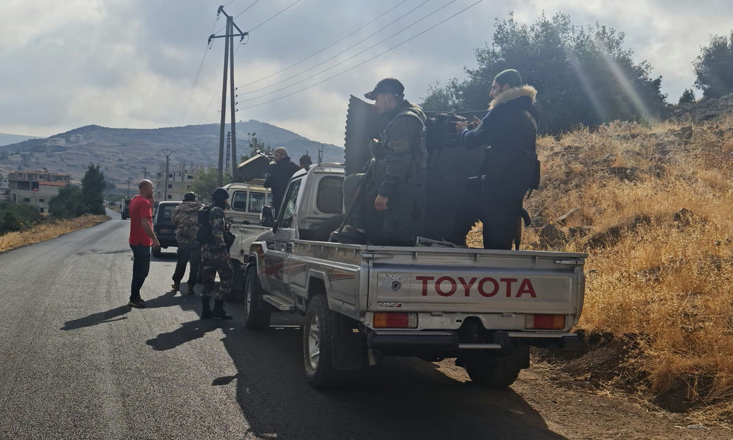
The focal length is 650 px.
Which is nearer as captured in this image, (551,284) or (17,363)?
(551,284)

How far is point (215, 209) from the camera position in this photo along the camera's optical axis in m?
9.78

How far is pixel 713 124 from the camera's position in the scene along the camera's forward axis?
58.1ft

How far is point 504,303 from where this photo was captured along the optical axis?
4926 millimetres

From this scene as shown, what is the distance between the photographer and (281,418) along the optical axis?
189 inches

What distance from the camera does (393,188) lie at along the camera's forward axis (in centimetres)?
577

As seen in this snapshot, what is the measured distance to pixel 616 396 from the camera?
5844mm

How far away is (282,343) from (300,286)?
167 cm

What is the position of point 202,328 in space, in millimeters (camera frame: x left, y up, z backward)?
(2155, -1435, -8542)

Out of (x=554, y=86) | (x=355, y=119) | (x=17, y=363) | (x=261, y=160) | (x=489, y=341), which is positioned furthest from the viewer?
(x=554, y=86)

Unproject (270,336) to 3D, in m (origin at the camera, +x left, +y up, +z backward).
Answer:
(1.23, -1.49, -8.35)

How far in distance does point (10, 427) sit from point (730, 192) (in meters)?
10.5

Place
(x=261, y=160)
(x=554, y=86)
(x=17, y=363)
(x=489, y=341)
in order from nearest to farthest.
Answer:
(x=489, y=341) < (x=17, y=363) < (x=261, y=160) < (x=554, y=86)

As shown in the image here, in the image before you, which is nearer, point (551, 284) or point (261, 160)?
point (551, 284)

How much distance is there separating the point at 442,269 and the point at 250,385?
2.14m

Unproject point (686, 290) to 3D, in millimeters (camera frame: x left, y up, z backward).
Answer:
(-3406, -752, -6985)

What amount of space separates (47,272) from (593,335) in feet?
39.3

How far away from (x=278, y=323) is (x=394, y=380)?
12.1 ft

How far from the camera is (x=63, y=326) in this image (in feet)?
26.3

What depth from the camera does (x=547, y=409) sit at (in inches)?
217

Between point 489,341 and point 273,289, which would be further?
point 273,289

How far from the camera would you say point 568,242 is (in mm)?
10972

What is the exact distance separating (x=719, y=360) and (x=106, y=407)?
16.2 ft
